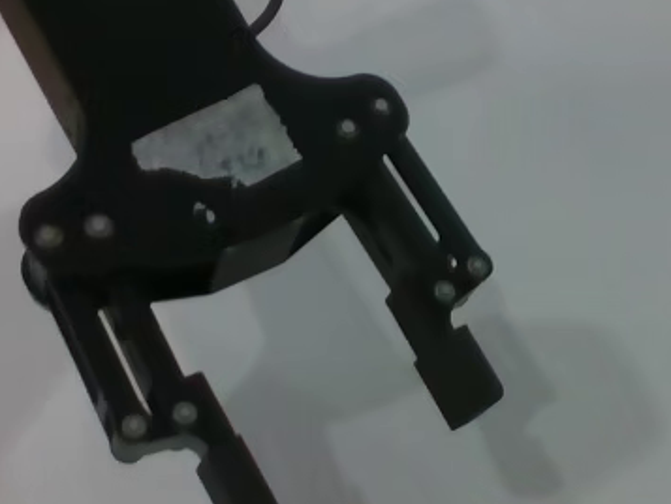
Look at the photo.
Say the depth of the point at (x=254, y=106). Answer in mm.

226mm

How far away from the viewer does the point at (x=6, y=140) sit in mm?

439mm

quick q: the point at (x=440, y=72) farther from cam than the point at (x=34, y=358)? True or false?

true

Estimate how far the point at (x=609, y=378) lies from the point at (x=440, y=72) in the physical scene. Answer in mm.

152mm

